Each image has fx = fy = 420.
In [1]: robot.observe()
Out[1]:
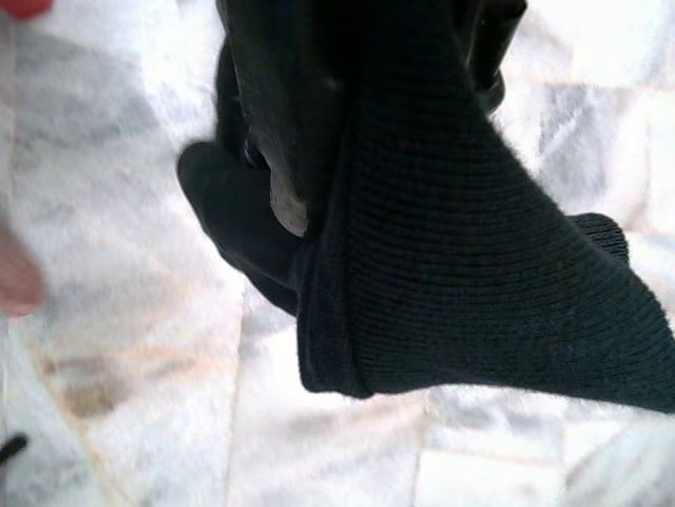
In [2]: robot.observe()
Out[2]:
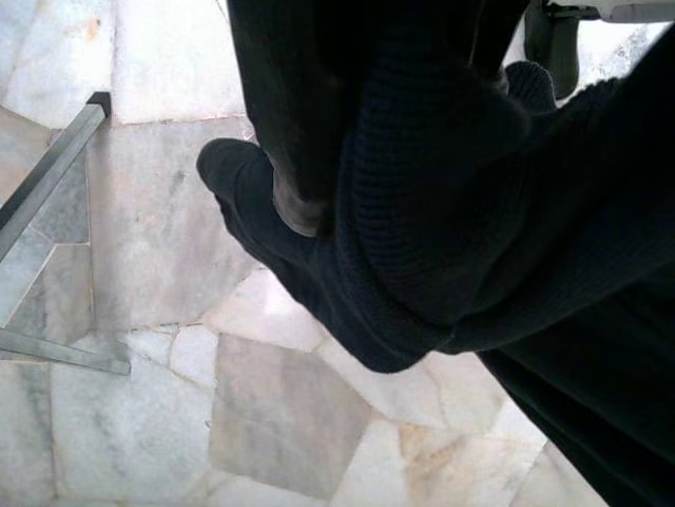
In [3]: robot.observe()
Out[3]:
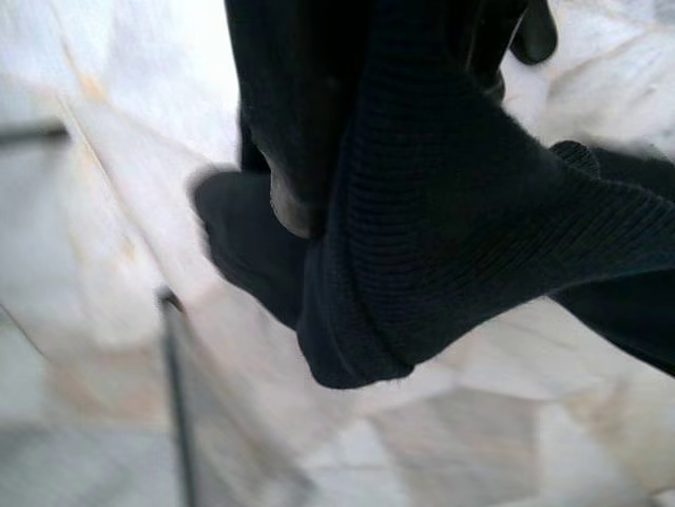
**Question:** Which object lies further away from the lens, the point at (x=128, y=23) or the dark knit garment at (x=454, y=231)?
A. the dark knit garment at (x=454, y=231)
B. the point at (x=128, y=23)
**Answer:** B

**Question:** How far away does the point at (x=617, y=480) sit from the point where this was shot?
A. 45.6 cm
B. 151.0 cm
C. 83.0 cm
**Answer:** C

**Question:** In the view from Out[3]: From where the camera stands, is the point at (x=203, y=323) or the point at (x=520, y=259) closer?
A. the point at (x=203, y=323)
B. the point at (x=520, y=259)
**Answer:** B

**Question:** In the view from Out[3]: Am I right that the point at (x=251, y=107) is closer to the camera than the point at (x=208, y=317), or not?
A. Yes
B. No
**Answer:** A

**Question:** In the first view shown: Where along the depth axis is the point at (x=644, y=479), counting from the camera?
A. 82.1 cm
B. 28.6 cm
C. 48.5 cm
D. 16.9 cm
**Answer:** A

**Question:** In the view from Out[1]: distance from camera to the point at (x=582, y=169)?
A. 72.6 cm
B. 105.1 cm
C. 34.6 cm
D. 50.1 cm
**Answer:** A

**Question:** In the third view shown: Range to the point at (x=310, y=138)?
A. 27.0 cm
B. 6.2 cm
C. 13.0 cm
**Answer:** B

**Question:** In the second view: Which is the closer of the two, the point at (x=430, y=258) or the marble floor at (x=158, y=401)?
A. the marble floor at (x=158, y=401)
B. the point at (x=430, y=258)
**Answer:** B

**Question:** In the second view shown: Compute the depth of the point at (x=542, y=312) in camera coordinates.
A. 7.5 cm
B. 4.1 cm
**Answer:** A

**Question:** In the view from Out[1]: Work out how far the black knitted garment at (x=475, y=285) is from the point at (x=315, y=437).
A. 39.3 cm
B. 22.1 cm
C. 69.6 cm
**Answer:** C

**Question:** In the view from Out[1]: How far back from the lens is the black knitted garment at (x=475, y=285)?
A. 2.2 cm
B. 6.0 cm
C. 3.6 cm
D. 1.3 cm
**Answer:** B

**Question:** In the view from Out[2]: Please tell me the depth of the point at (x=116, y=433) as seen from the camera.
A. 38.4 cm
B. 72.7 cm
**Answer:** B

